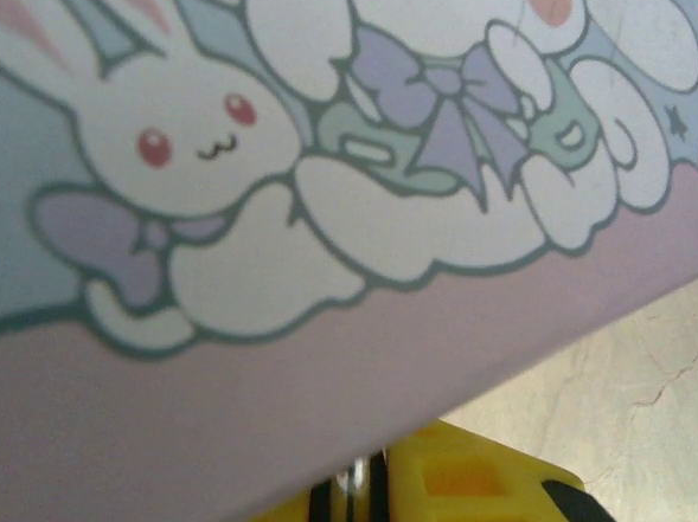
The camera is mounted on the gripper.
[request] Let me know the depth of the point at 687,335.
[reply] Roughly 8.3 in.
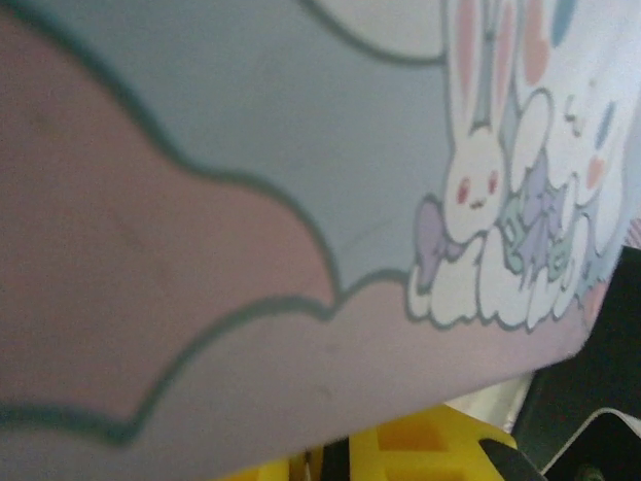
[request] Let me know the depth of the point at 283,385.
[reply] Roughly 2.1 in.
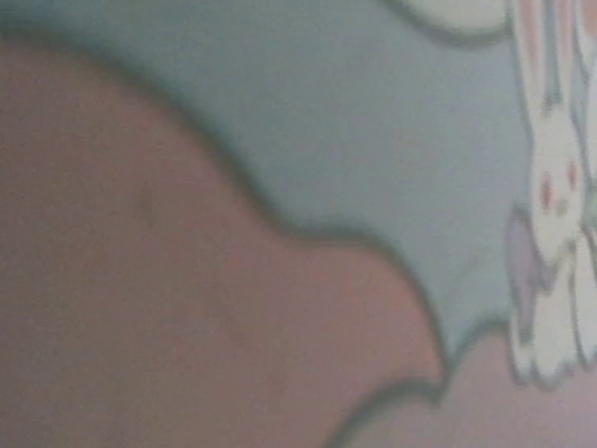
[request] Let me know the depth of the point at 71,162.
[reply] Roughly 1.5 in.
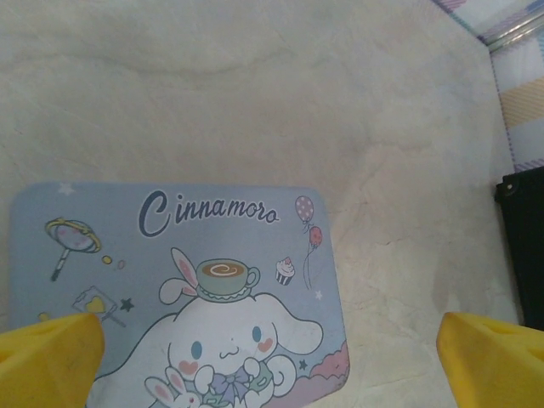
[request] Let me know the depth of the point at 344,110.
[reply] Roughly 15.3 in.
